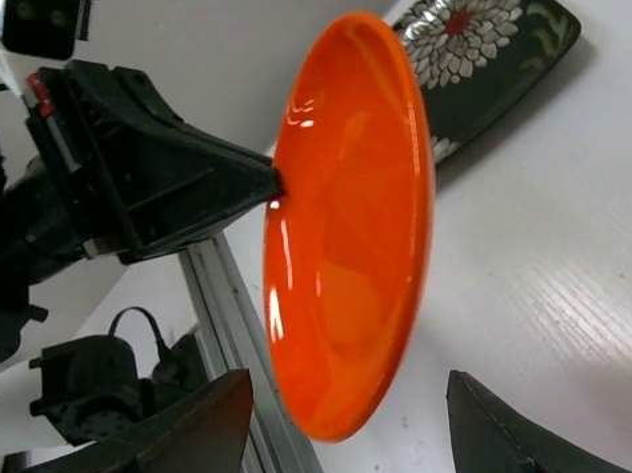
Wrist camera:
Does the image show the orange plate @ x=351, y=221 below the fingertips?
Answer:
No.
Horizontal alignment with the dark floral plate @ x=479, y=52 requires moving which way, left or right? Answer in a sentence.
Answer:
To bring the tool in line with the dark floral plate @ x=479, y=52, nudge it right.
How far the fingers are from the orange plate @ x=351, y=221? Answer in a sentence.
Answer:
The separation between the fingertips and the orange plate @ x=351, y=221 measures 3.2 inches.
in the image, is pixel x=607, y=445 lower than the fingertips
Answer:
Yes.
